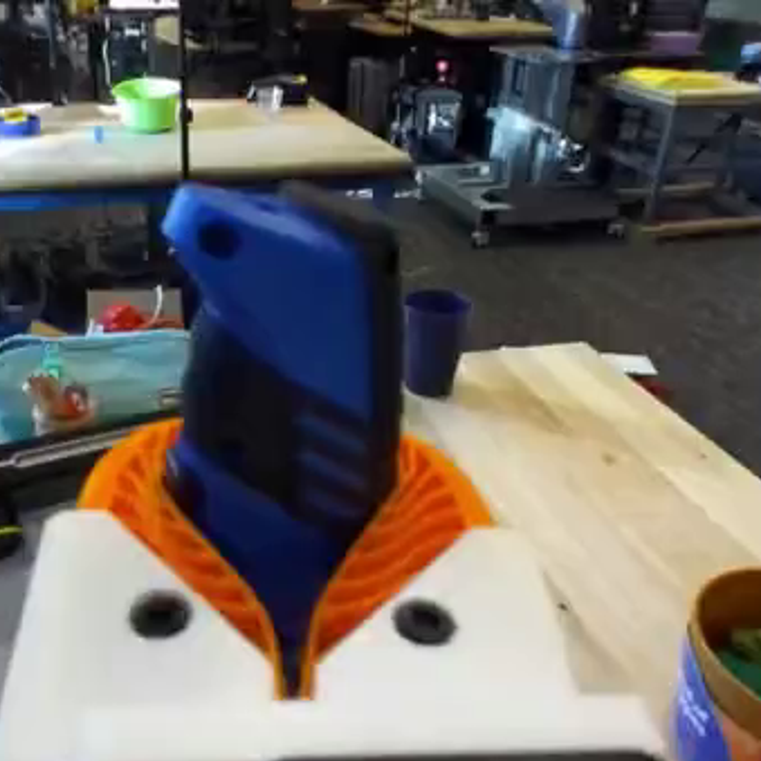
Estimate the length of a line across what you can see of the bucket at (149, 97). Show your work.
Real size ~ 19.0 cm
Edges: (117, 104), (178, 104)
Size in the image = 178 - 117 = 61 px
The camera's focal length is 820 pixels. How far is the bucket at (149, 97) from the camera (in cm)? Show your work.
Depth = focal length * real size / size in the image = 820 * 19.0 / 61 = 255.4 cm
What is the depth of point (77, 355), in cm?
82.0
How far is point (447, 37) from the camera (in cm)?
480.4
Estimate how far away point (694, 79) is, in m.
4.49
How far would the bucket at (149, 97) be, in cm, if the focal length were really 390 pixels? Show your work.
Depth = focal length * real size / size in the image = 390 * 19.0 / 61 = 121.5 cm
